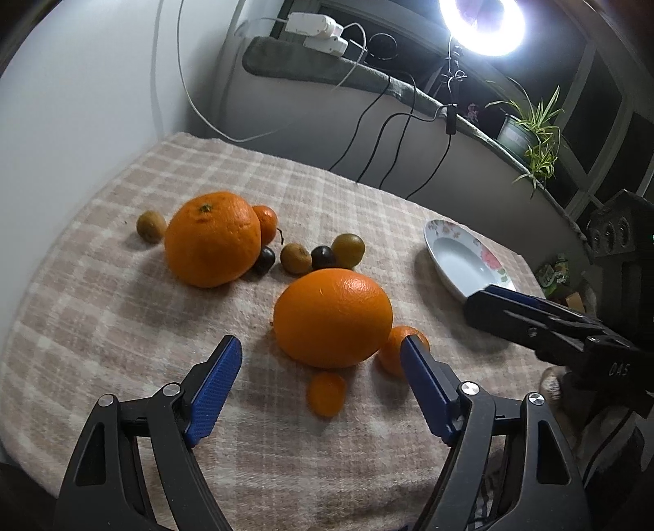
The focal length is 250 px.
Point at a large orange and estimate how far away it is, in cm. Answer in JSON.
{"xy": [212, 240], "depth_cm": 14.6}
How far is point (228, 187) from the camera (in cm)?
27.2
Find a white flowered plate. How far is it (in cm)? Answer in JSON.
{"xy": [466, 266], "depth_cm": 32.9}
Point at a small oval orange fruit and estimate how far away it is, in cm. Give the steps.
Pixel: (266, 216)
Opposite edges: (263, 205), (272, 241)
Apparent size = sqrt((272 - 263)^2 + (241 - 205)^2) = 37 px
Actual size: about 3.3 cm
Depth = focal length * actual size / apparent size = 250 * 3.3 / 37 = 22.3 cm
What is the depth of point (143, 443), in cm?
8.8
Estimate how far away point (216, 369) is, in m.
0.085
